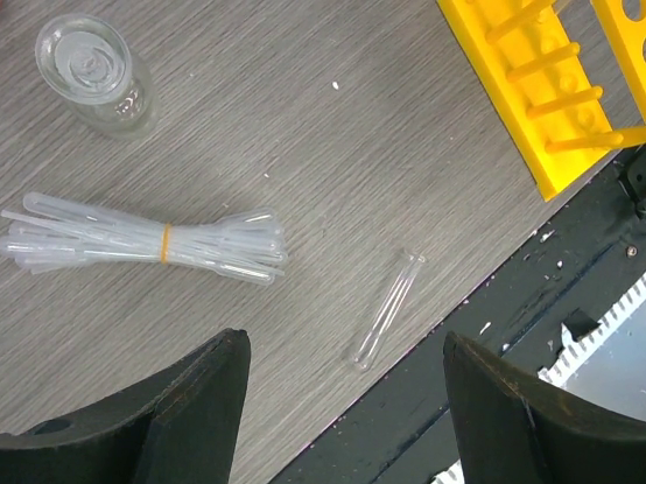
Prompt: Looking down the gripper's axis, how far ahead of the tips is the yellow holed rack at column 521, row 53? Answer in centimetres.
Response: 26.7 centimetres more.

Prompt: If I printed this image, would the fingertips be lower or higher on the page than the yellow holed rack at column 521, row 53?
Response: The fingertips are lower in the image.

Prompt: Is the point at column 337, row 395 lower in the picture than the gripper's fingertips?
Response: Yes.

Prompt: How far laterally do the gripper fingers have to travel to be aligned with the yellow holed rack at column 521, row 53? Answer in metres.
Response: 0.130 metres to the right, roughly.

